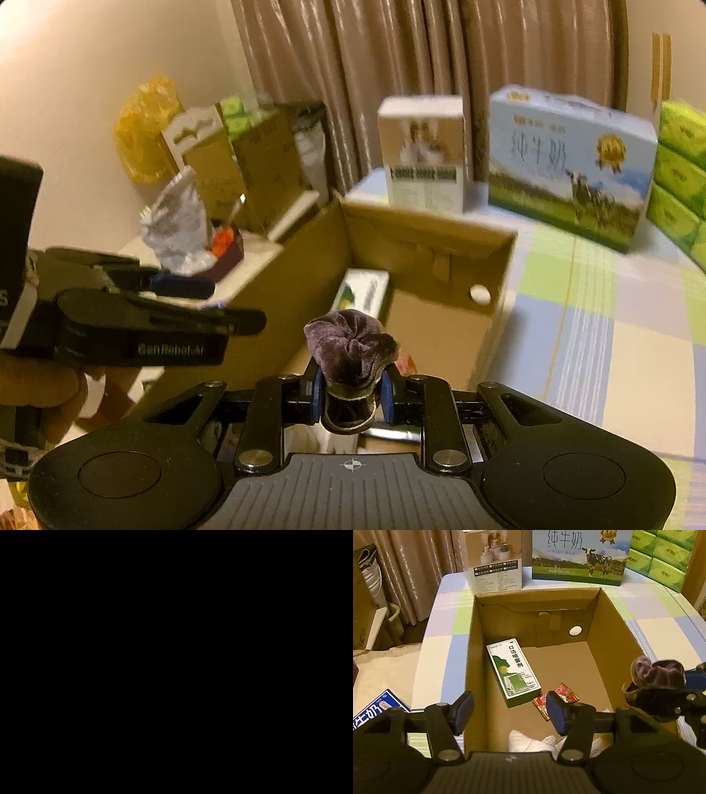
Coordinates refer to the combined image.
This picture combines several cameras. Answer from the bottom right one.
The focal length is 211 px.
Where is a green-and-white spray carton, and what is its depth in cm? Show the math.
Pixel: (513, 672)
Opposite edges: (497, 677), (529, 665)
Span in pixels = √((529 − 497)² + (677 − 665)²) = 34 px
Actual span ≈ 5.6 cm
Depth = focal length × actual span ÷ span in pixels = 211 × 5.6 ÷ 34 = 34.8 cm
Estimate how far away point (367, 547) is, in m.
1.031
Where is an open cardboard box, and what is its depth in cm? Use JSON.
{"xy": [609, 645], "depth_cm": 31.5}
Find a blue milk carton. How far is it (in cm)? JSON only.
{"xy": [581, 547], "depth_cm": 49.1}
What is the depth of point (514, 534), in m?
0.431
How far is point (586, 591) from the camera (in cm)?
32.3
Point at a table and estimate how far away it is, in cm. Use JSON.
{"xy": [657, 623], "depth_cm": 44.6}
